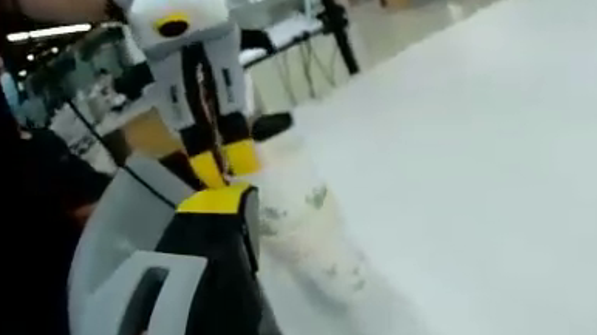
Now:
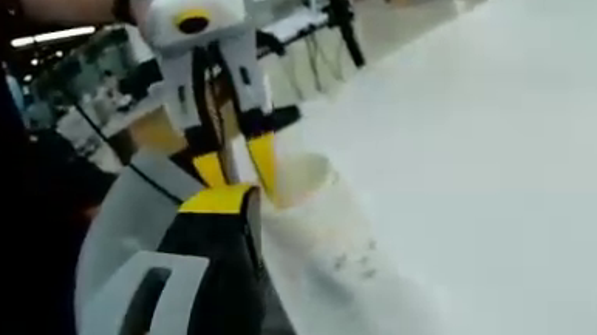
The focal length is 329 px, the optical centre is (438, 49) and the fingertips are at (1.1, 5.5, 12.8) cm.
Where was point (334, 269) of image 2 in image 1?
[325, 279]
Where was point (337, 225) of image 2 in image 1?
[328, 236]
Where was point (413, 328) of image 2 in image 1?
out of view
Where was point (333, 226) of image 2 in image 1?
[323, 236]
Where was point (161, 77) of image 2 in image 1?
[152, 79]
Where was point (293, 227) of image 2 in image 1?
[283, 237]
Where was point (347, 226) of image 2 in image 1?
[337, 236]
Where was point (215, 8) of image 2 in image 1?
[195, 12]
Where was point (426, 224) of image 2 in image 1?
[416, 236]
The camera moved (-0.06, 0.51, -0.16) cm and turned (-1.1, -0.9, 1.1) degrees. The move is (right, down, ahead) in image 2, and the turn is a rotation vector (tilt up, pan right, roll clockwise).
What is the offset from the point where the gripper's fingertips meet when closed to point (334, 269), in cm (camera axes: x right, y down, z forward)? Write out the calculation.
Same point in image 1: (325, 279)
Lens distortion: too large to triangulate
Depth ≈ 20.2 cm
Right of the camera ≈ -8.0 cm
Down from the camera ≈ 17.0 cm
Offset = (right, down, depth) − fingertips = (-8.0, 17.0, 20.2) − (1.1, 5.5, 12.8) = (-9.1, 11.5, 7.4) cm
If I closed now, would that point be between the fingertips? no
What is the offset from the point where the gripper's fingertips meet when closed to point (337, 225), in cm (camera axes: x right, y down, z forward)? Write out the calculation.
Same point in image 1: (328, 236)
Lens distortion: too large to triangulate
Depth ≈ 19.8 cm
Right of the camera ≈ -7.1 cm
Down from the camera ≈ 12.4 cm
Offset = (right, down, depth) − fingertips = (-7.1, 12.4, 19.8) − (1.1, 5.5, 12.8) = (-8.2, 6.9, 7.0) cm
If I closed now, would that point be between the fingertips? no
